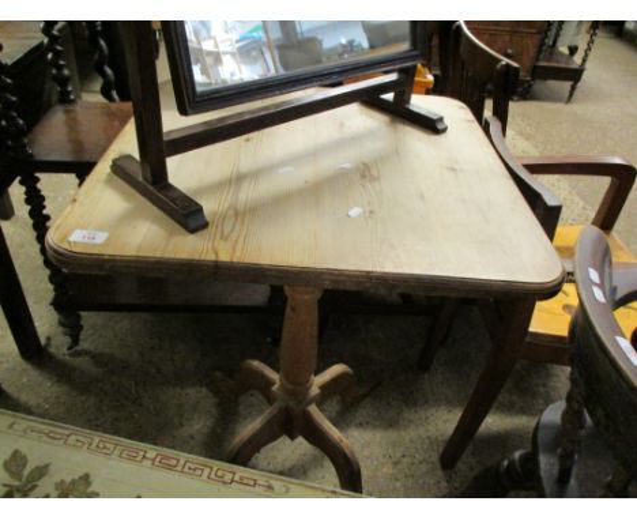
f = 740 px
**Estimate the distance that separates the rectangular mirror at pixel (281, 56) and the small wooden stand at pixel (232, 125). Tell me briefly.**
13.7 centimetres or so.

